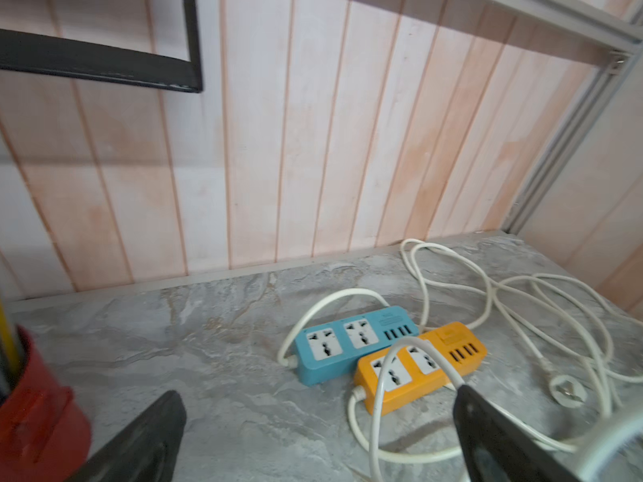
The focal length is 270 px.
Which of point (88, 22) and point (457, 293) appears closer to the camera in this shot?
point (88, 22)

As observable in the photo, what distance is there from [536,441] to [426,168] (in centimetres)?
39.3

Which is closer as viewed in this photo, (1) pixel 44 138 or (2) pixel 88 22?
(2) pixel 88 22

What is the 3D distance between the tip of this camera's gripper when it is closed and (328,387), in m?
0.228

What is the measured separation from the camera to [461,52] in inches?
16.03

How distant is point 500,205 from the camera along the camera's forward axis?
65.6 centimetres

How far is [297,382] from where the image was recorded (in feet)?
0.976

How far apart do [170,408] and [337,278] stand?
1.176 feet

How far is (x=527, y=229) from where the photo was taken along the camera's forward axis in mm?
679

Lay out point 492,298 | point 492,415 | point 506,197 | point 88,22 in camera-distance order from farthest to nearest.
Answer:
point 506,197, point 492,298, point 88,22, point 492,415

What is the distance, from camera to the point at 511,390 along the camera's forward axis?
1.095 ft

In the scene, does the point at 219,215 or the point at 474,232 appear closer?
the point at 219,215

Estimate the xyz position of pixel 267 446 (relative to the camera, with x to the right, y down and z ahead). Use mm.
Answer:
(-50, 179, 247)

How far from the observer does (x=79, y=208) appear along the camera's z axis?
12.51 inches

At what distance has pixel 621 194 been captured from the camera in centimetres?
53.3

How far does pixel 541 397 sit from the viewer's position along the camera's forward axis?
13.09 inches

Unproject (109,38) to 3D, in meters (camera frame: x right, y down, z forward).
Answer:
(-0.198, -0.177, 0.255)

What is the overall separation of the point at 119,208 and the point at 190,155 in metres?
0.108

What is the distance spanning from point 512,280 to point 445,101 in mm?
310

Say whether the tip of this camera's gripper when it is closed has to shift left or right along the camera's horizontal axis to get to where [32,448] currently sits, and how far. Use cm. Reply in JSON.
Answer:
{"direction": "left", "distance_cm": 18.0}

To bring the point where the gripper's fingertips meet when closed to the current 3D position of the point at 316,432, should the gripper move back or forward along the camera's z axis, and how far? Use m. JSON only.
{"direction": "forward", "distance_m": 0.168}

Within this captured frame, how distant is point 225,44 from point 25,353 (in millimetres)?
305

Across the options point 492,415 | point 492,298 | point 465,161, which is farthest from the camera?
point 465,161

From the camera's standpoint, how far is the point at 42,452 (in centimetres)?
17.0

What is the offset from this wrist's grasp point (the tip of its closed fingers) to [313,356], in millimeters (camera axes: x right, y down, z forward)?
(-9, 65, 197)

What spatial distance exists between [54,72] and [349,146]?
33.6 centimetres

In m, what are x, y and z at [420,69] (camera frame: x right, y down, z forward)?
(0.142, -0.231, 0.396)
